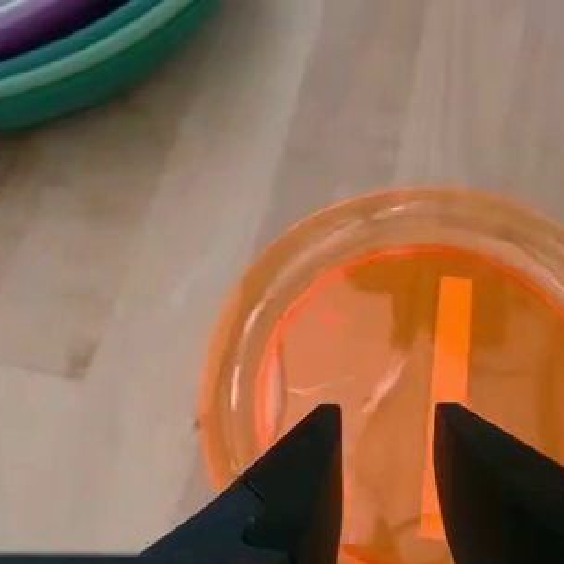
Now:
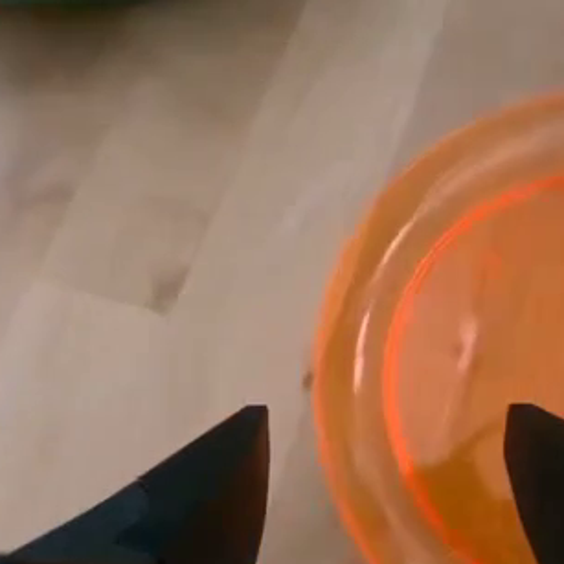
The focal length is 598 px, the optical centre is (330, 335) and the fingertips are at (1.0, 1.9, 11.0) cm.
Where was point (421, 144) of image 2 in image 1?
[275, 232]
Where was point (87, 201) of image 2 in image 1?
[10, 292]
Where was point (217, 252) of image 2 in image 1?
[120, 327]
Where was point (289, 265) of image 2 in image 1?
[178, 333]
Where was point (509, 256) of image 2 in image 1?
[344, 314]
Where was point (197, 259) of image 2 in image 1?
[104, 334]
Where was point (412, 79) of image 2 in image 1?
[266, 182]
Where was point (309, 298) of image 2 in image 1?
[195, 359]
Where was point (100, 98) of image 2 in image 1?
[14, 209]
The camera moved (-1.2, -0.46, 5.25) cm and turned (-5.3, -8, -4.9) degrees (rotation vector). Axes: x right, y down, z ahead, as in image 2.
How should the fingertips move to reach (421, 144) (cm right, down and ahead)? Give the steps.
Match in image 1: (275, 232)
Lens distortion: small
Corrected for the turn = (275, 232) rotated by (5.3, 8, 4.9) degrees = (370, 173)
Shift in x = 370 − 421 = -51 px
Pixels from centre = 370 − 330 = 40 px
Depth = (focal length × move right − pixels from centre × move ahead) ÷ shift = (598 × (-1.2) − 40 × 5.25) ÷ (-51) = (-717.6 − 210) ÷ (-51) = -927.6 ÷ (-51) = 18.2 cm
Right of the camera = (x − centre x) × depth ÷ focal length = (421 − 330) × 18.2 ÷ 598 = 2.8 cm
Down from the camera = (y − centre y) × depth ÷ focal length = (144 − 335) × 18.2 ÷ 598 = -5.8 cm
From the fingertips = (right, down, depth) − fingertips = (2.8, -5.8, 18.2) − (1.0, 1.9, 11.0) = (1.8, -7.7, 7.2) cm
Between the fingers? no
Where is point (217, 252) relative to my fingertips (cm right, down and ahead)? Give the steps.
Match in image 1: (120, 327)
Lens distortion: small
Corrected for the turn = (120, 327) rotated by (5.3, 8, 4.9) degrees = (213, 259)
Shift in y = 259 − 252 = 7 px, too small to triangulate
Depth by eye ≈ 17.6 cm
Right of the camera = (x − centre x) × depth ÷ focal length = (217 − 330) × 17.6 ÷ 598 = -3.3 cm
Down from the camera = (y − centre y) × depth ÷ focal length = (252 − 335) × 17.6 ÷ 598 = -2.4 cm
From the fingertips = (right, down, depth) − fingertips = (-3.3, -2.4, 17.6) − (1.0, 1.9, 11.0) = (-4.3, -4.3, 6.6) cm
Between the fingers? no
